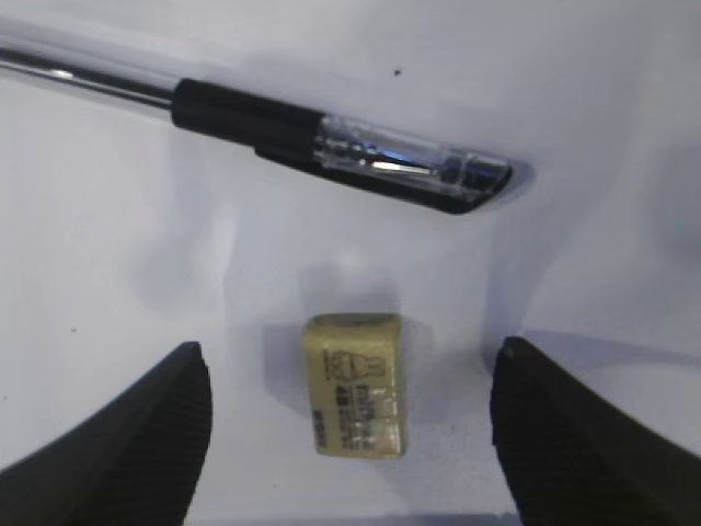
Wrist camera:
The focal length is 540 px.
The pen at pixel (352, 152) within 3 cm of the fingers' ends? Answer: No
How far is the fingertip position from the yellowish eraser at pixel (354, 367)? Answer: That's about 4 mm.
